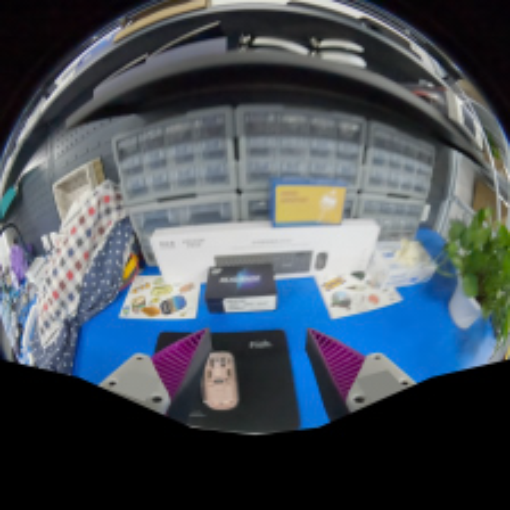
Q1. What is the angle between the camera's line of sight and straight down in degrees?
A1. Roughly 53 degrees

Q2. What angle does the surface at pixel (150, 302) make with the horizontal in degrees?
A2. Roughly 1 degree

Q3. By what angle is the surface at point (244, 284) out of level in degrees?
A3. Roughly 4 degrees

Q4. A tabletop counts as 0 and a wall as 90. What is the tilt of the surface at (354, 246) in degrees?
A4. Roughly 89 degrees

